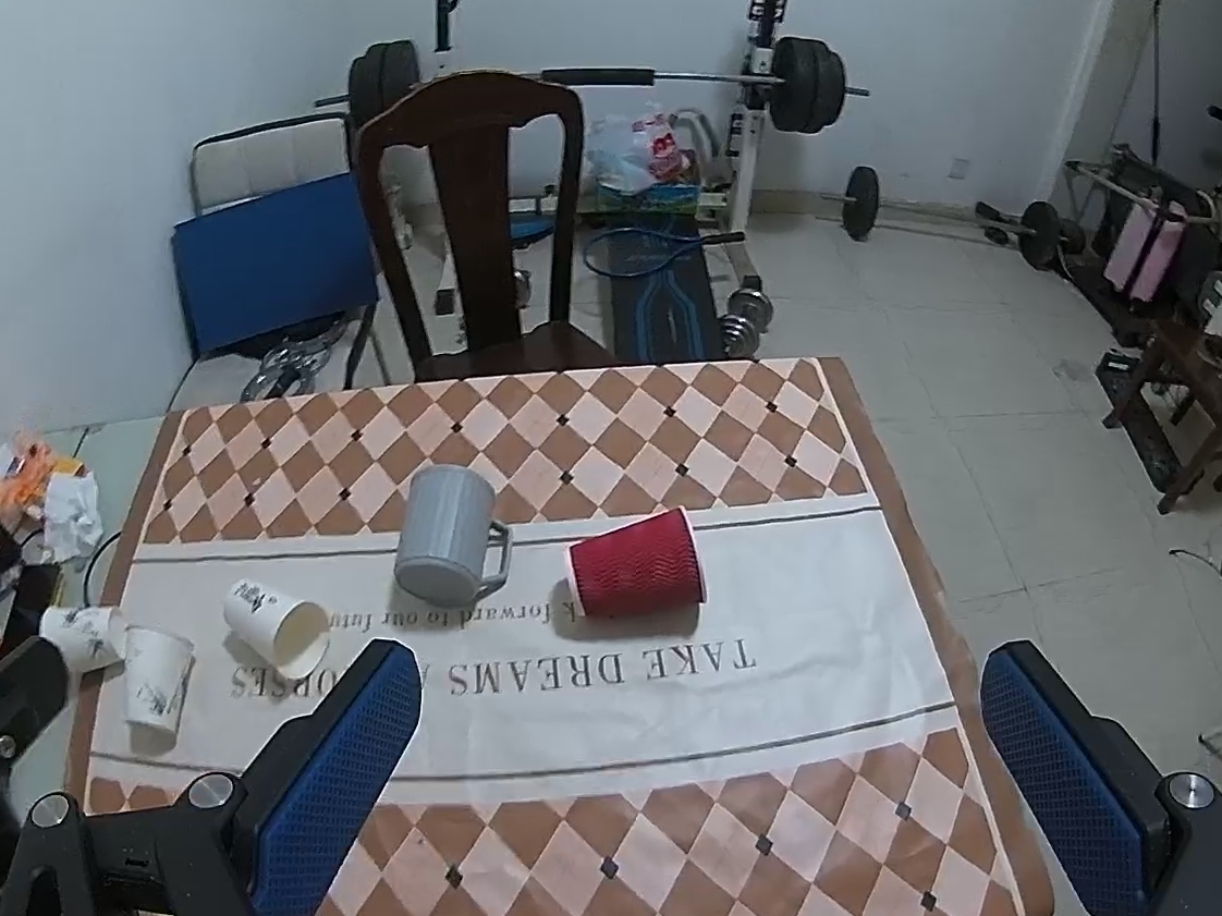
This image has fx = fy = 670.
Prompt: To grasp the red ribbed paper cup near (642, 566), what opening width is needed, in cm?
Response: 10.5 centimetres

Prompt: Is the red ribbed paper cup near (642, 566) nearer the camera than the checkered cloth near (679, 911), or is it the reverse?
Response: the checkered cloth

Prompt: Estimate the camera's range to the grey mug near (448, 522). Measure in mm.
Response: 541 millimetres

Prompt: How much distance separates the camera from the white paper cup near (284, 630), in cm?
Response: 46.8 centimetres

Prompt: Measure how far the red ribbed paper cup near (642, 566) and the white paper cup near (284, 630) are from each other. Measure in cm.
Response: 31.0 centimetres

